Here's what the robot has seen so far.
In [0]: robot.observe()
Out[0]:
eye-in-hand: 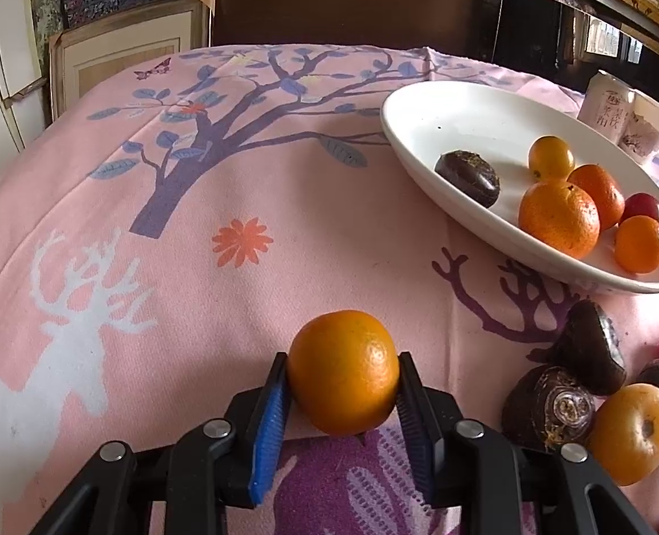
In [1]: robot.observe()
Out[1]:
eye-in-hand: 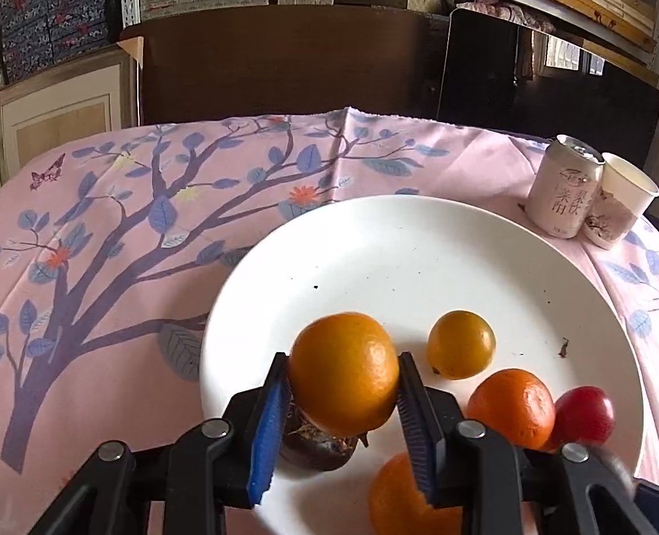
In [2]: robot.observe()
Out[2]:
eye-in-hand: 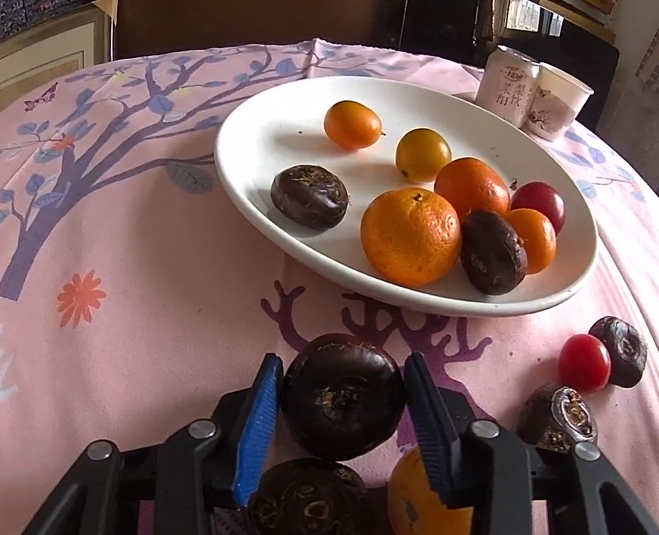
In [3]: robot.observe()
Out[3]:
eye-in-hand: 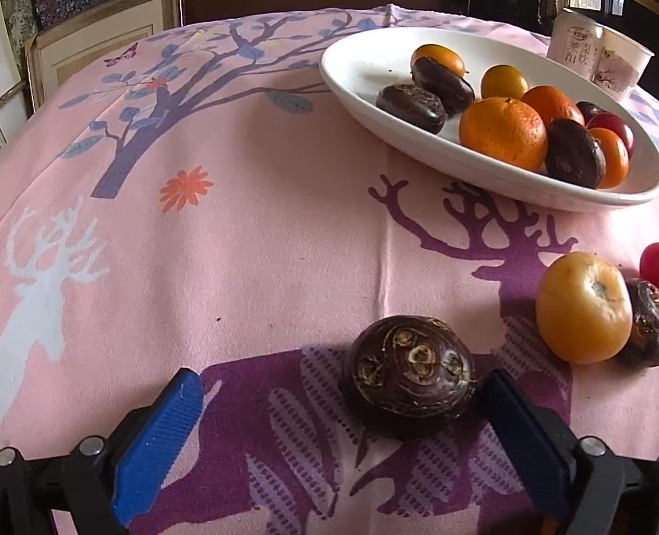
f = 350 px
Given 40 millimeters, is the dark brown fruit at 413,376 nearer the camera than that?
No.
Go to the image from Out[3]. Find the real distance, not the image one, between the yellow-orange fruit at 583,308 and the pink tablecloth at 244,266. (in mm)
131 millimeters.
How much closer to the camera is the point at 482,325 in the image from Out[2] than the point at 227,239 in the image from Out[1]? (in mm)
101 millimeters.
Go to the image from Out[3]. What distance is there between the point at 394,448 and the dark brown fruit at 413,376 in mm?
29 millimeters.
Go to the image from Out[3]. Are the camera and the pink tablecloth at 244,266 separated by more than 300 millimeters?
No.
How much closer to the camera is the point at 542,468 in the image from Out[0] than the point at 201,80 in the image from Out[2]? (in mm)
270 millimeters.
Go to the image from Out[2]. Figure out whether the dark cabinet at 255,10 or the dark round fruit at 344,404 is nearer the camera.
The dark round fruit.
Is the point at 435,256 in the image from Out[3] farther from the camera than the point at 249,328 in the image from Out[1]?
No.
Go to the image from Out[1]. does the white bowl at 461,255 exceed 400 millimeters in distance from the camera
No.
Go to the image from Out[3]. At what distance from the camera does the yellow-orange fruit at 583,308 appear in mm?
96 millimeters.
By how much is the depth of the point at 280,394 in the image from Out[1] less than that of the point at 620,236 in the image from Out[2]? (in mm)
136 millimeters.
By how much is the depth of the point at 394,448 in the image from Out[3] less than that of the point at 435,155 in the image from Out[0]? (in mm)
136 millimeters.
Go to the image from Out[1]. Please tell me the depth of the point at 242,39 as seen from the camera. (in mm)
802 millimeters.
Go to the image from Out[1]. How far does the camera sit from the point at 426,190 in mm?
327 millimeters.
